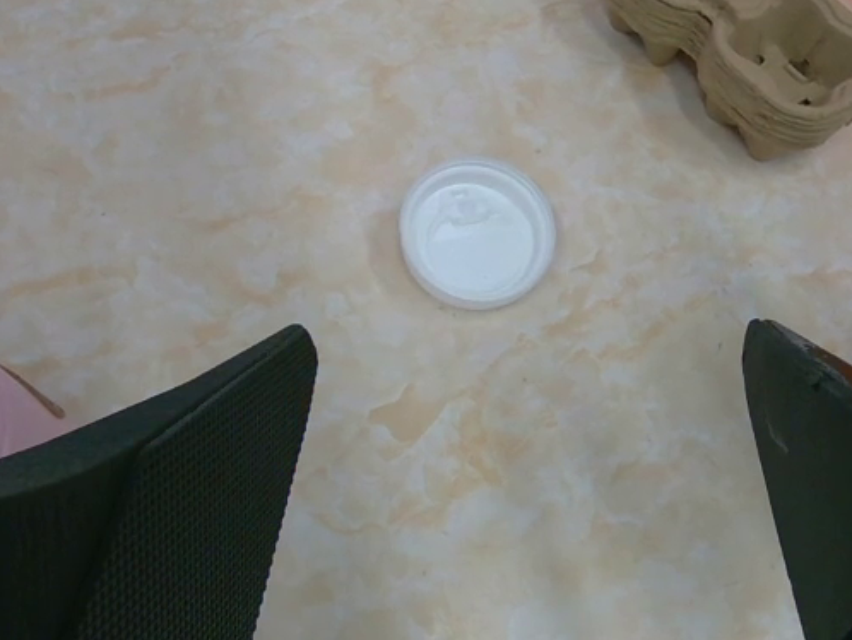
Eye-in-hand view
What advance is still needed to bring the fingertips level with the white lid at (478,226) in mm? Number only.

219

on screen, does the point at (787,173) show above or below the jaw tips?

above

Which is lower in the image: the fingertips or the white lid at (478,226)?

the fingertips

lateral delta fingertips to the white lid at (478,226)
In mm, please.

left: 31

